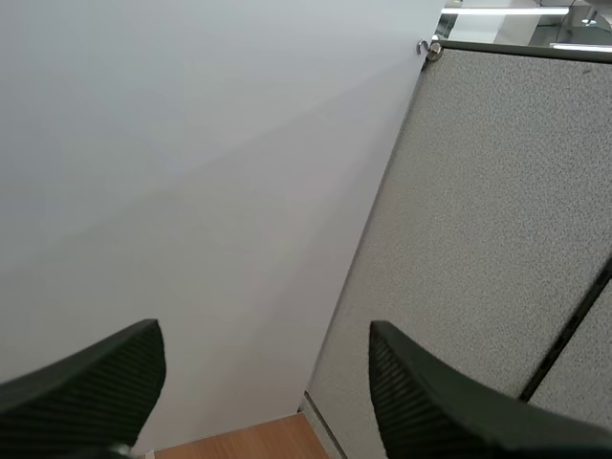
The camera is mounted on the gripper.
Operator: what is distance of the surface at (113, 218) to the camera
Use inches. Return JSON.
Robot: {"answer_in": 15}
Operator: In three-dimensional space, how far apart are the surface at (499, 34) and the surface at (80, 42)? Use inches. Return JSON.
Robot: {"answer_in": 156}
Operator: Where along the depth axis is the surface at (80, 42), counting from the camera? Use inches. Return JSON.
Robot: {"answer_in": 12}
